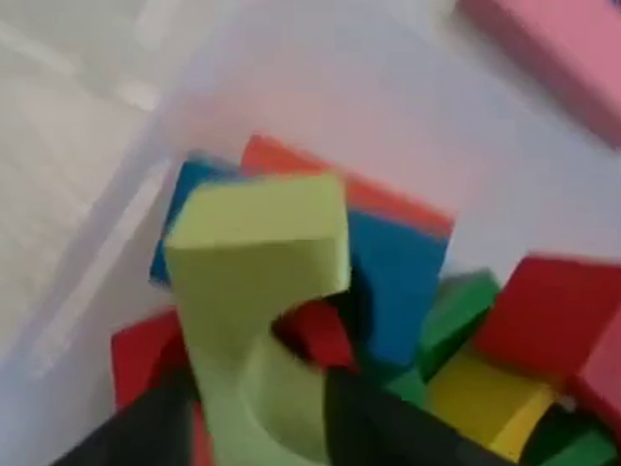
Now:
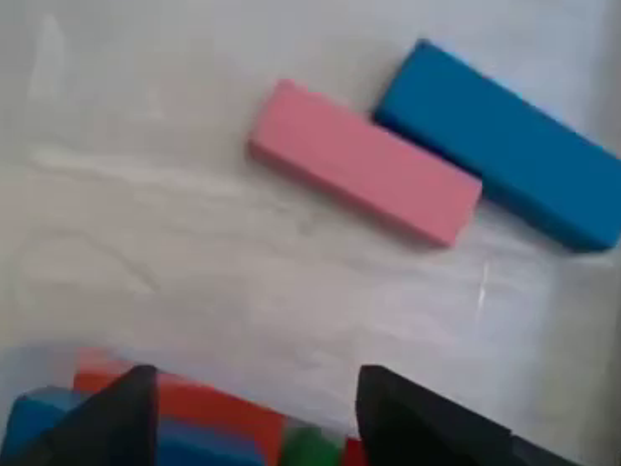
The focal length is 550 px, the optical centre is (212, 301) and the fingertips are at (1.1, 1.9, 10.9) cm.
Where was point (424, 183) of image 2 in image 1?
out of view
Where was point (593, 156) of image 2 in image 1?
out of view
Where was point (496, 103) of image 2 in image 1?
out of view
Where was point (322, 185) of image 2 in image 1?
[535, 45]
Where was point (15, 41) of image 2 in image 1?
out of view
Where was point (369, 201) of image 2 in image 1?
[582, 68]
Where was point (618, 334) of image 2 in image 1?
out of view
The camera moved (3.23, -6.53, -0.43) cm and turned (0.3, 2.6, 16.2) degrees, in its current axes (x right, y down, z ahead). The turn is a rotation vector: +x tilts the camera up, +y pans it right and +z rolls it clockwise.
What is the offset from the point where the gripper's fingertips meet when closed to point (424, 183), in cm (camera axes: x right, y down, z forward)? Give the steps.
Same point in image 1: out of view, so can't triangulate
Depth ≈ 17.7 cm
Right of the camera = (x − centre x) × depth / focal length = (424 − 212) × 17.7 / 550 = 6.8 cm
Down from the camera = (y − centre y) × depth / focal length = (183 − 301) × 17.7 / 550 = -3.8 cm
Offset = (right, down, depth) − fingertips = (6.8, -3.8, 17.7) − (1.1, 1.9, 10.9) = (5.7, -5.7, 6.8) cm
Between the fingers? no
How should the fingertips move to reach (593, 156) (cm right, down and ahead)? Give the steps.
Same point in image 1: out of view, so can't triangulate
Depth ≈ 17.6 cm
Right of the camera ≈ 12.4 cm
Down from the camera ≈ -4.7 cm
Offset = (right, down, depth) − fingertips = (12.4, -4.7, 17.6) − (1.1, 1.9, 10.9) = (11.3, -6.6, 6.7) cm
Between the fingers? no
